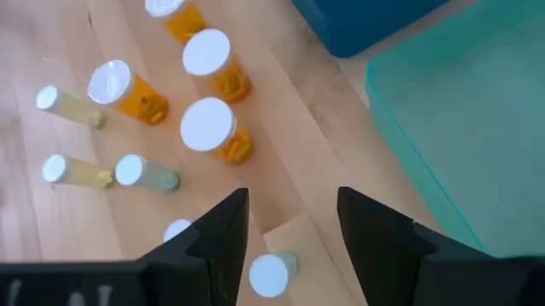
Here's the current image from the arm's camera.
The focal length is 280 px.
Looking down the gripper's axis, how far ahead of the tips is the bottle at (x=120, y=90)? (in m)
approximately 0.147 m
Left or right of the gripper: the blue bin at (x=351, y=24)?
right
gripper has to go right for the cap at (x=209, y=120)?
no
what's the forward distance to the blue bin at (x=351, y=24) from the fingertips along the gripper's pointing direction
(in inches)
approximately 5.5 in
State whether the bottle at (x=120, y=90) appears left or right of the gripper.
left
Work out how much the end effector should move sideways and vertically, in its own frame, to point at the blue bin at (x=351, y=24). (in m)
right 0.051 m, up 0.075 m
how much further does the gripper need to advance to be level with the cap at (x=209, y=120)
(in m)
approximately 0.106 m
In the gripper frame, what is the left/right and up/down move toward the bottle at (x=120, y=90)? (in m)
left 0.144 m, up 0.024 m
